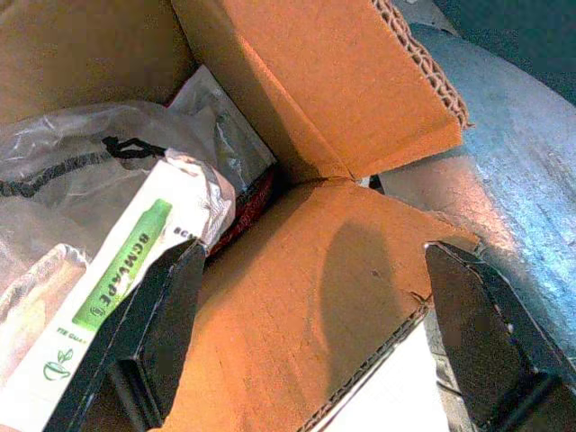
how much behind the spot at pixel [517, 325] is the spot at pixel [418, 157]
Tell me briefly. The spot at pixel [418, 157] is farther by 61 millimeters.
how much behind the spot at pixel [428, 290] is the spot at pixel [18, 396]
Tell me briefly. The spot at pixel [18, 396] is farther by 61 millimeters.
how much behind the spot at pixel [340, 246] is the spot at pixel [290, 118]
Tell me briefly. The spot at pixel [290, 118] is farther by 67 millimeters.
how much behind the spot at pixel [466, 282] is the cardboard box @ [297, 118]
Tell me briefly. The cardboard box @ [297, 118] is farther by 126 millimeters.
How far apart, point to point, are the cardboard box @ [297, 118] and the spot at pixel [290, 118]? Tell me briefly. It's about 15 millimeters.
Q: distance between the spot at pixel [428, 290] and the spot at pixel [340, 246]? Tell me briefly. It comes to 52 millimeters.
